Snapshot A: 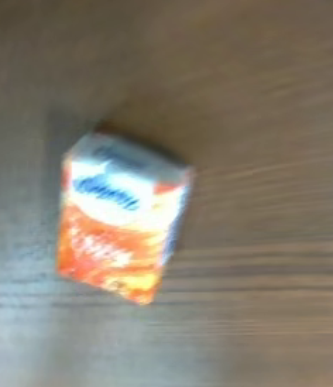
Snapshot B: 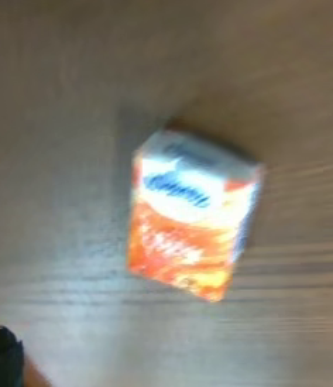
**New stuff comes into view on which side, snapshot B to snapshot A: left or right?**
Right

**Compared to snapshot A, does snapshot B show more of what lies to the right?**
No

